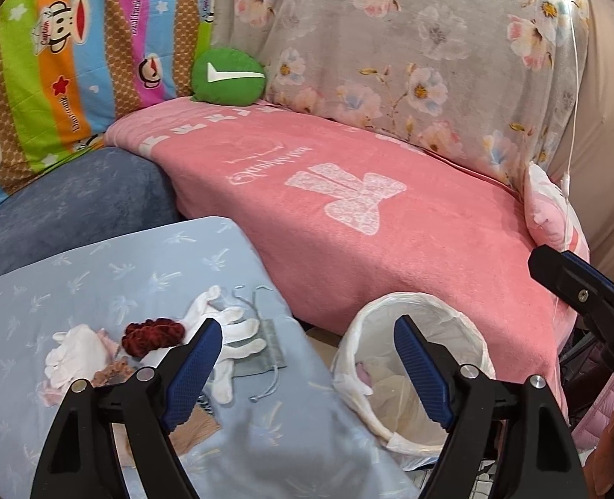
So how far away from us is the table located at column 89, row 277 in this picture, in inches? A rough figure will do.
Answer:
13in
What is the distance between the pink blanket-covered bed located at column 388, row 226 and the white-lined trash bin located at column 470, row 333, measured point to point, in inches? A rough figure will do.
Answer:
10in
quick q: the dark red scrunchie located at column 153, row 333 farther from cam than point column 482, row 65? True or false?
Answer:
False
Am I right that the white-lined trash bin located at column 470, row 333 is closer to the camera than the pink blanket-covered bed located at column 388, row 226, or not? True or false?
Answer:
True
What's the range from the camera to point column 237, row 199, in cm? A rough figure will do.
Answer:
51cm
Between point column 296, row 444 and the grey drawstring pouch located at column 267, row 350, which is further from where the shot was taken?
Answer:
The grey drawstring pouch located at column 267, row 350
